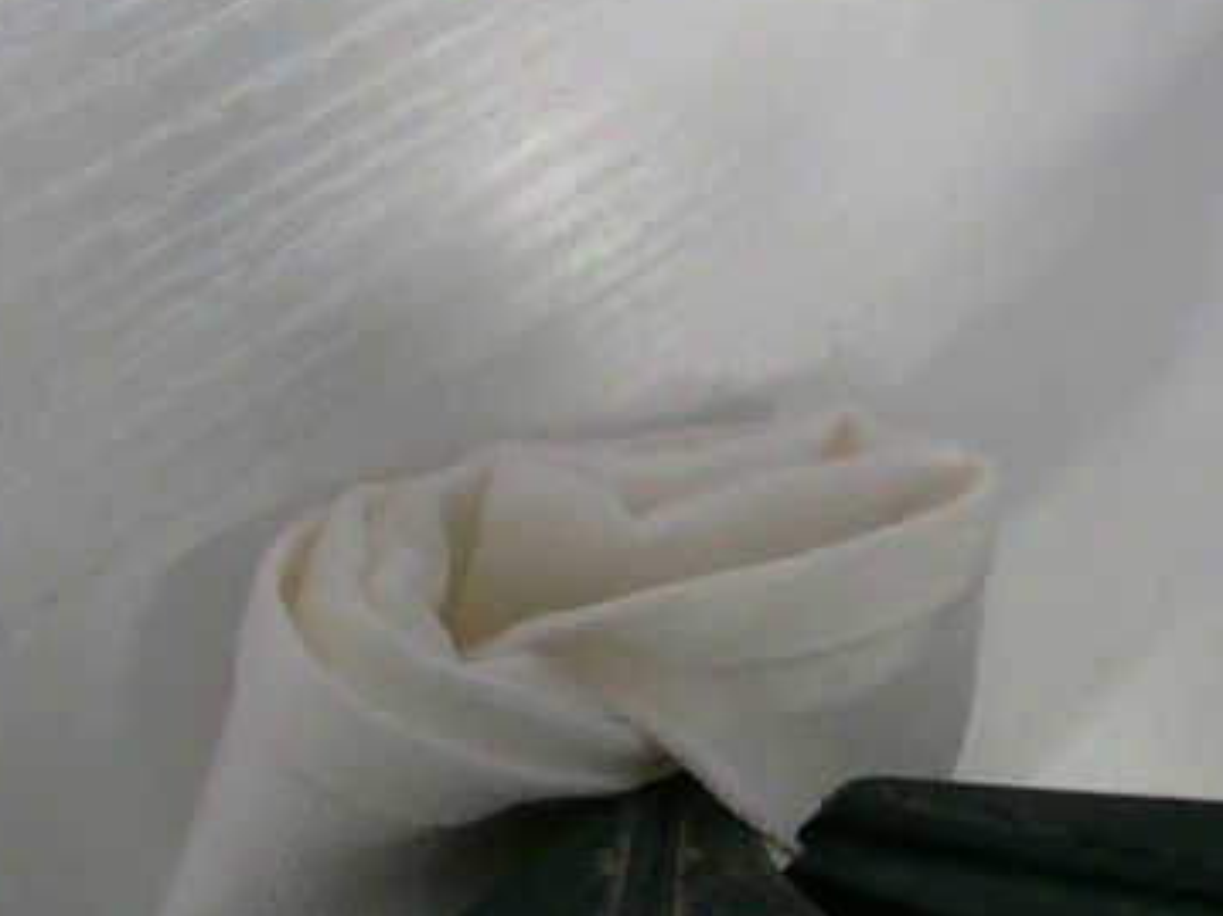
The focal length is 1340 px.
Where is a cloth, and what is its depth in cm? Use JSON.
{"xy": [737, 604], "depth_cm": 11.9}
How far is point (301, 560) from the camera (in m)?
0.117
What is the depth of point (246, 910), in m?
0.117
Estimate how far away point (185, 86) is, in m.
0.107
